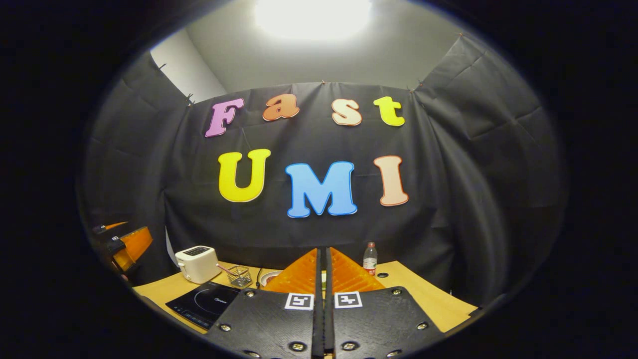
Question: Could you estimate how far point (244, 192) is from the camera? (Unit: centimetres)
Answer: 78.9cm

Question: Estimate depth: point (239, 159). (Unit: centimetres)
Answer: 82.3cm

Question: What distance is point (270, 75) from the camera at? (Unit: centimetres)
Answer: 173.5cm

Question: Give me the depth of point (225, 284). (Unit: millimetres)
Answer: 477mm

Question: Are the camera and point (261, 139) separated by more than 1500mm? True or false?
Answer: False

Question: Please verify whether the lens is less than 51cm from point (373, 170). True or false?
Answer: False

